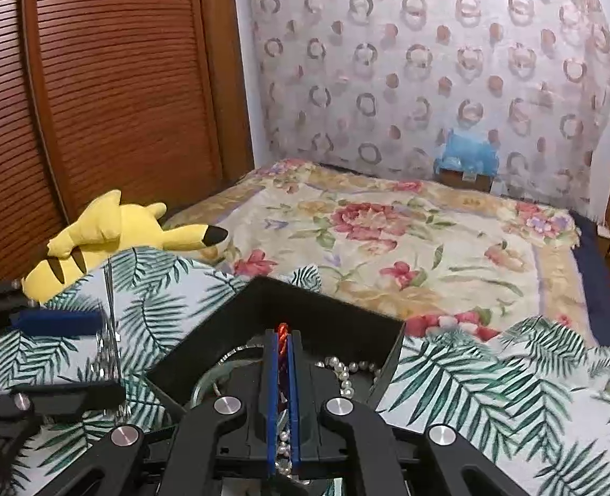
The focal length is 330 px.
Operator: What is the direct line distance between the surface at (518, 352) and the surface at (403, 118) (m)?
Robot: In the real scene, the surface at (518, 352) and the surface at (403, 118) are separated by 1.664 m, point to point.
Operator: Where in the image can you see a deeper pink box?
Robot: I can't see the deeper pink box here.
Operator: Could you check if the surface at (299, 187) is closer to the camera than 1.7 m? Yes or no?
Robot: yes
